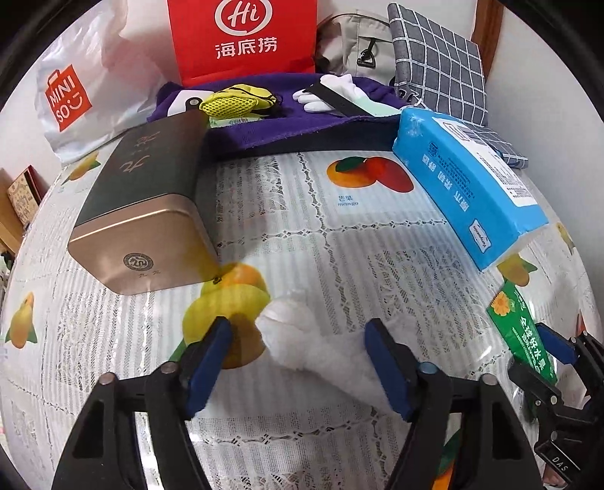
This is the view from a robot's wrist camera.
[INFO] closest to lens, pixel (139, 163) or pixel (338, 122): Pixel (139, 163)
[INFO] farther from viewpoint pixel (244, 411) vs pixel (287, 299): Pixel (287, 299)
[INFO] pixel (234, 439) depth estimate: 88 mm
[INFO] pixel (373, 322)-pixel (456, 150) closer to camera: Pixel (373, 322)
